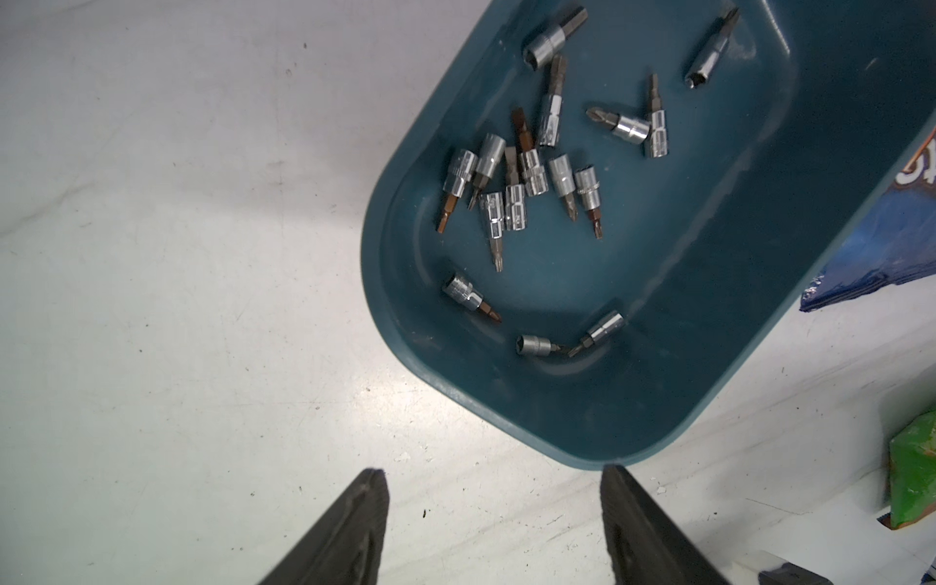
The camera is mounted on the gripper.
gripper-frame in-plane end effector move to the silver socket at [463, 163] - left 0.7 cm, then up 6.9 cm
the silver socket at [463, 163] along-axis offset from the jaw tips - 9.9 cm
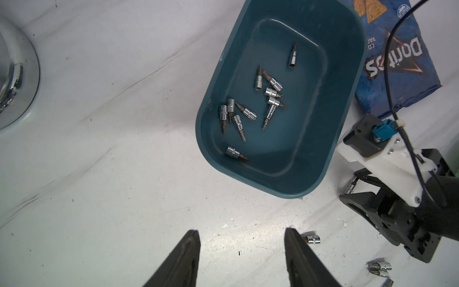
the teal storage box at [289, 151] along-axis offset from the jaw tips - 15.8 cm
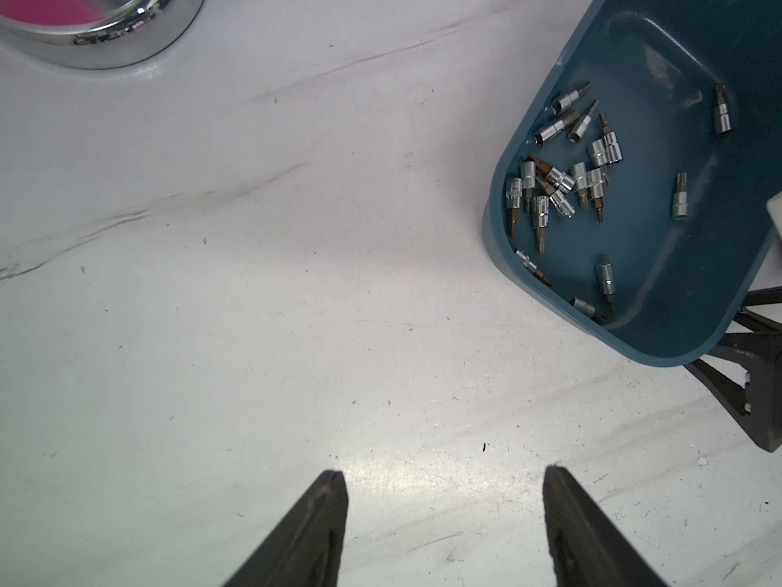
the teal storage box at [655, 54] along-axis offset from the jaw tips - 24.8 cm
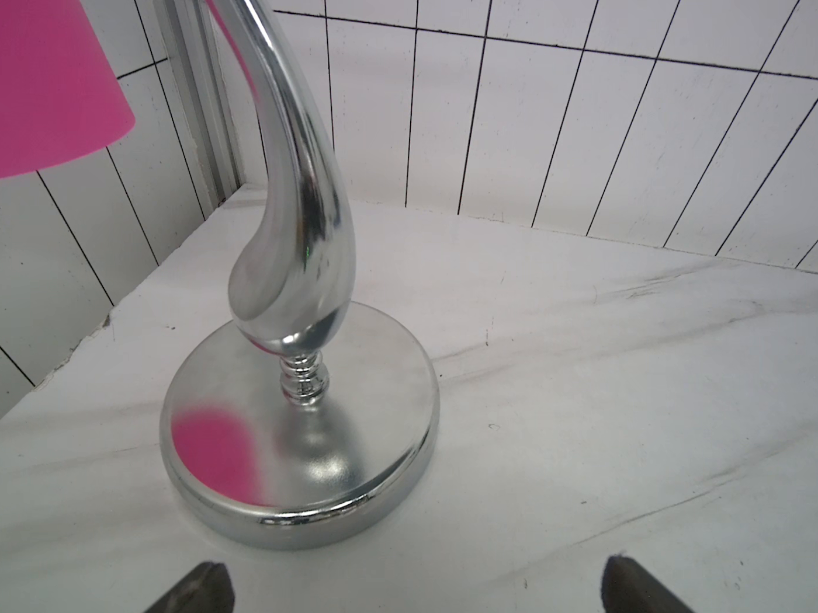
the chrome stand at [297, 431] along-axis offset from the jaw tips - 9.3 cm
